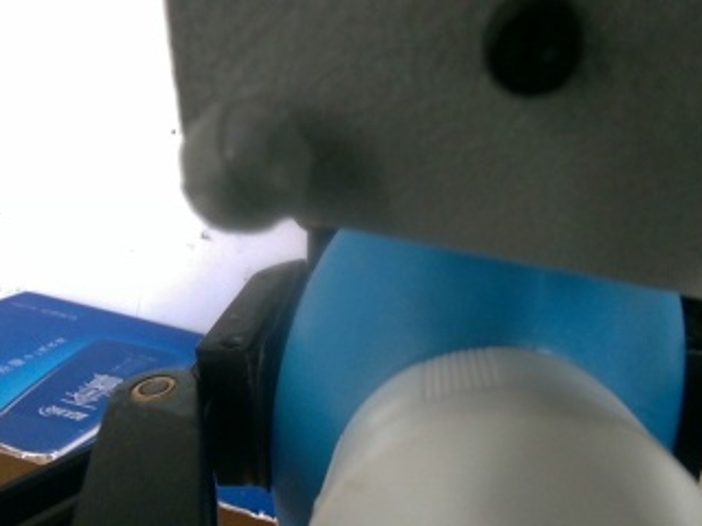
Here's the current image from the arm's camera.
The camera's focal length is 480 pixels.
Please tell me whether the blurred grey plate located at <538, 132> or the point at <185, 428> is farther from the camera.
the point at <185, 428>

